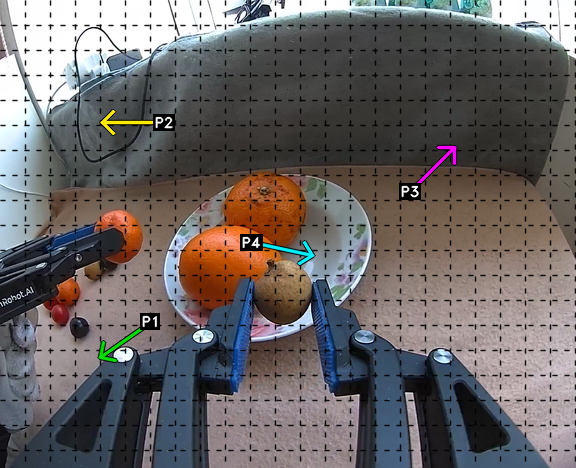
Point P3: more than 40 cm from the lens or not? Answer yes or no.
No
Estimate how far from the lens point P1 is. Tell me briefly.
About 18.7 cm.
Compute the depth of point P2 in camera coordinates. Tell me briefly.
Approximately 29.0 cm.
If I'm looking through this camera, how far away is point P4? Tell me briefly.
22.8 cm.
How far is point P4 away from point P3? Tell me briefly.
Straight line: 20.1 cm.
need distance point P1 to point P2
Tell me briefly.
Looks like 31.3 cm.
